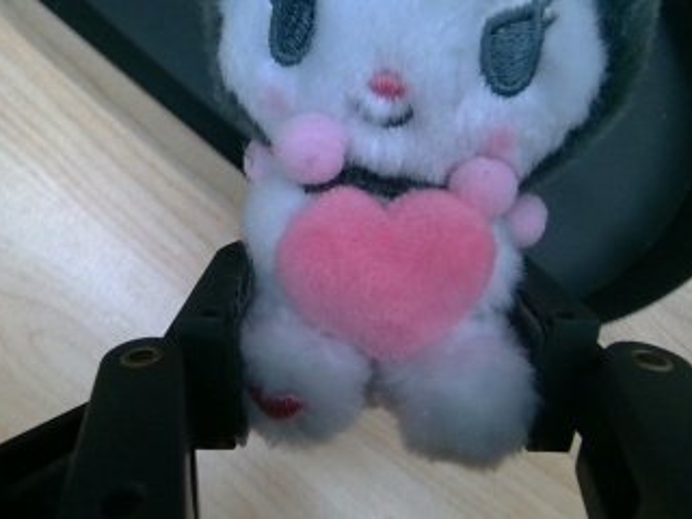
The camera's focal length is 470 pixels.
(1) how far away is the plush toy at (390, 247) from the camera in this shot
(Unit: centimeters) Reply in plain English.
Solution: It's roughly 6.8 cm from the lens.
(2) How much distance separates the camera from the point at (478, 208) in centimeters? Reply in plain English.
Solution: Estimated at 7.0 cm.
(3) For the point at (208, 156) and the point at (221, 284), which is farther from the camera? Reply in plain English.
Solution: The point at (208, 156), it's more distant.
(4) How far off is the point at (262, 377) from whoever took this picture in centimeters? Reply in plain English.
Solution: The depth is 7.6 cm.
